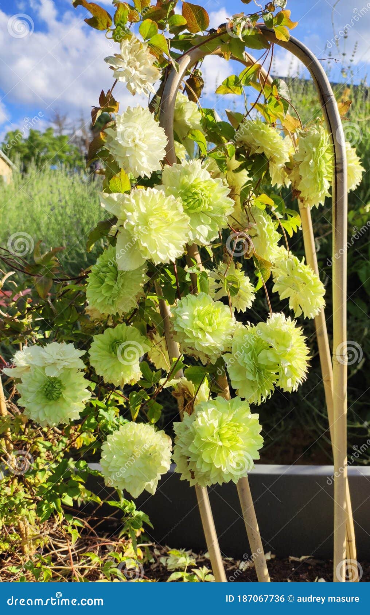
The camera sees the bamboo cane @ (x=338, y=297) at a depth of 747 mm.
The camera sees the point at (x=188, y=19) at a depth of 649 mm.
The camera sees the point at (x=164, y=278) at a depth of 659 mm.
